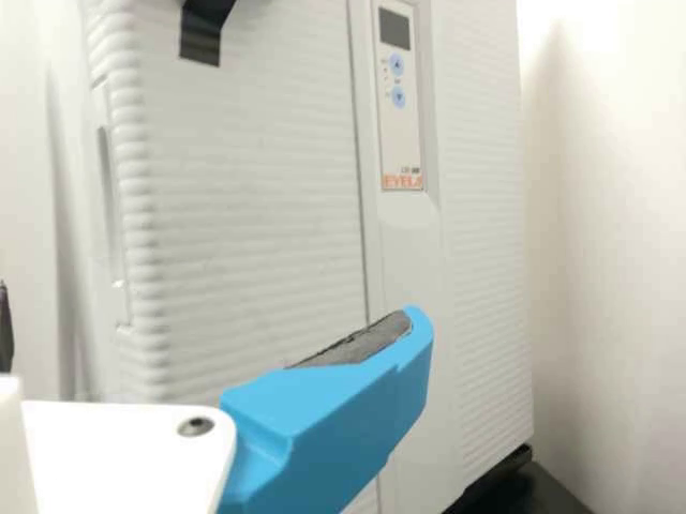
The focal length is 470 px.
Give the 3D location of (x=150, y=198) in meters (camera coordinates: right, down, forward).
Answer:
(-0.063, -0.019, 0.151)

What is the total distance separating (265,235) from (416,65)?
0.382 ft

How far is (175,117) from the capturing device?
0.512 feet

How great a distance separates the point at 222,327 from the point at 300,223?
5.1cm

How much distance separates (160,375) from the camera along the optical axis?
154 mm

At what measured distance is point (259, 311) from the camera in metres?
0.176

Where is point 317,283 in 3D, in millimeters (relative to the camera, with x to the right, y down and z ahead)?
(-12, 11, 193)

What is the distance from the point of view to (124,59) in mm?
147

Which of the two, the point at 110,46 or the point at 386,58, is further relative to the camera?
the point at 386,58

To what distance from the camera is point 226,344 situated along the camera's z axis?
0.551 ft

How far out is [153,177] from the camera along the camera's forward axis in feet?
0.499

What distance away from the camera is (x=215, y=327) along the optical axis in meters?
0.165

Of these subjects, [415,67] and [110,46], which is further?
[415,67]

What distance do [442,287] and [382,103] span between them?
3.86 inches

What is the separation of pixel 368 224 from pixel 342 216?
0.015 meters

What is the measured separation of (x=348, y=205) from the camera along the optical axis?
20.3 cm
